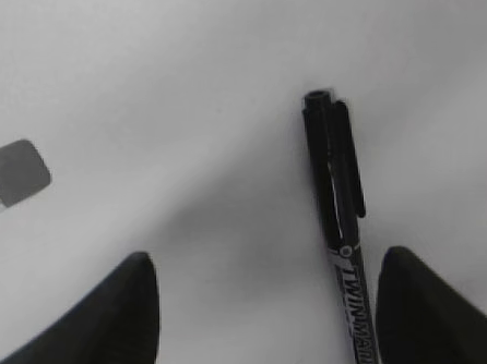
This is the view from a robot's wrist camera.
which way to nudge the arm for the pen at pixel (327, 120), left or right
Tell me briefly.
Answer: Should be right.
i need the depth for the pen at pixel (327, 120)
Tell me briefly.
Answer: Close to 0.150 m.
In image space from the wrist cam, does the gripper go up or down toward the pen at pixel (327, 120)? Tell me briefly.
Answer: Up.
